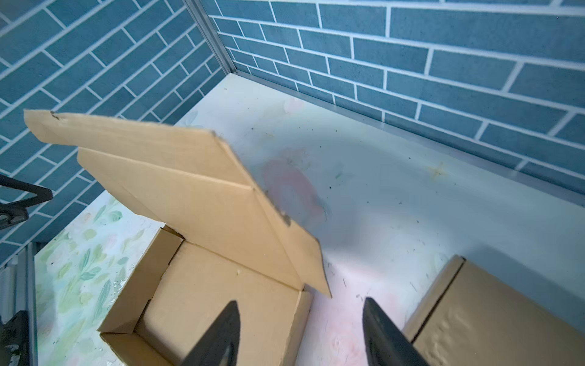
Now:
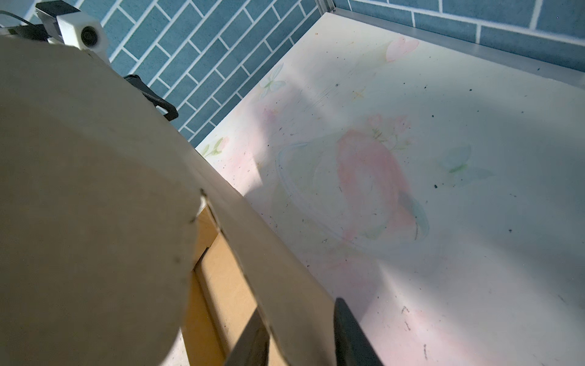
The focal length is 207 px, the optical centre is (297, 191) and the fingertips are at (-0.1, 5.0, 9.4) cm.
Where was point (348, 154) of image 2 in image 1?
[272, 177]
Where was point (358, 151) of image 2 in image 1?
[279, 174]
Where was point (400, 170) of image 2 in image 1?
[309, 182]
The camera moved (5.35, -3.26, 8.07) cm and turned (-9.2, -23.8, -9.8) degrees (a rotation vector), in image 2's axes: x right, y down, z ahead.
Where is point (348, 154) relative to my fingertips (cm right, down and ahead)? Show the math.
Same point in image 1: (272, 177)
Lens distortion: small
Without the rotation = (272, 177) rotated by (9.2, 23.8, 9.8) degrees = (366, 145)
Disparity in x = 366 − 348 = 18 px
Pixels from centre = 366 − 297 = 69 px
Depth = (focal length × move right − pixels from centre × move ahead) / disparity = (207 × 5.35 − 69 × 8.07) / 18 = (1107.45 − 556.83) / 18 = 550.62 / 18 = 30.6 cm
Right of the camera ≈ 7.6 cm
Down from the camera ≈ -5.2 cm
From the fingertips = (right, down, depth) − fingertips = (7.6, -5.2, 30.6) − (-0.1, 5.0, 9.4) = (7.7, -10.2, 21.2) cm
Would closing now pinch that exact spot? no
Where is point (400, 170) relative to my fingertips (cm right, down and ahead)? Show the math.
Same point in image 1: (309, 182)
Lens distortion: small
Without the rotation = (309, 182) rotated by (9.2, 23.8, 9.8) degrees = (409, 155)
Disparity in y = 155 − 170 = -15 px
Pixels from centre = 155 − 191 = -36 px
Depth = (focal length × move down − pixels from centre × move ahead) / disparity = (207 × (-3.26) − (-36) × 8.07) / (-15) = (-674.82 − (-290.52)) / (-15) = -384.3 / (-15) = 25.6 cm
Right of the camera ≈ 12.8 cm
Down from the camera ≈ -2.4 cm
From the fingertips = (right, down, depth) − fingertips = (12.8, -2.4, 25.6) − (-0.1, 5.0, 9.4) = (12.9, -7.4, 16.2) cm
Would closing now pinch that exact spot? no
